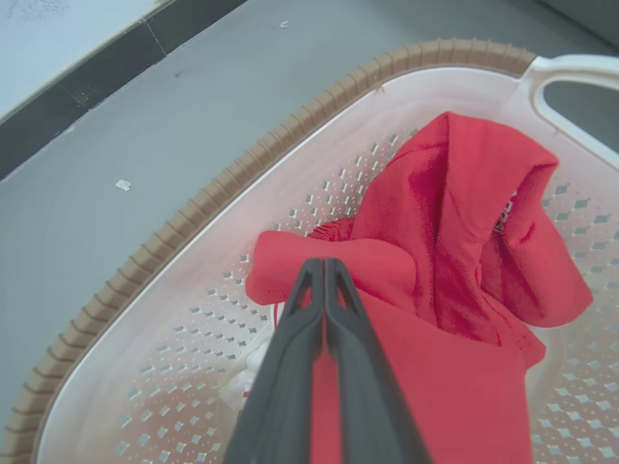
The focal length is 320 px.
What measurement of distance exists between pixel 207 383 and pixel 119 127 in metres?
0.272

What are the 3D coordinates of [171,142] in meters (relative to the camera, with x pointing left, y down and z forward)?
(0.137, -0.089, 0.316)

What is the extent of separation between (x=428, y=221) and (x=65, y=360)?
157 mm

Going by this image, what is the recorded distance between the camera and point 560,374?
194mm

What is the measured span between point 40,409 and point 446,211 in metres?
0.174

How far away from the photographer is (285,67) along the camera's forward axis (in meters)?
0.327

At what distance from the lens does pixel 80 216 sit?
0.305 m

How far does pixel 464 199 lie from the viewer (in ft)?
0.420

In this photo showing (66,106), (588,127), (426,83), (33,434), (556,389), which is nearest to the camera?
(33,434)

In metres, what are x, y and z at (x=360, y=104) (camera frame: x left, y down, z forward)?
(-0.023, -0.058, 0.141)

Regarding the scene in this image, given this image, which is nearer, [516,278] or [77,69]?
[516,278]

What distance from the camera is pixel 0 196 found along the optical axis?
0.324m

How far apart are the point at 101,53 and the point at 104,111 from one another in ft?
0.190

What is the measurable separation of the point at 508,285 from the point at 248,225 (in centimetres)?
13.4

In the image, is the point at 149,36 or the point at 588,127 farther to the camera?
the point at 149,36

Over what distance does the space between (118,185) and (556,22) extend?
482 millimetres

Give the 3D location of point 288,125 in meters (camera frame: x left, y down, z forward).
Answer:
(0.009, -0.044, 0.129)

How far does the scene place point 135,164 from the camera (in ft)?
1.032

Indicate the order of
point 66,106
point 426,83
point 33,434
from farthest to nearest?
point 66,106
point 426,83
point 33,434

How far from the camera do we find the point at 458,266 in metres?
0.142

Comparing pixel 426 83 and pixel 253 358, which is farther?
pixel 253 358

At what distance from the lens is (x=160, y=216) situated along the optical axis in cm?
29.4

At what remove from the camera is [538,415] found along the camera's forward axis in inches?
7.59
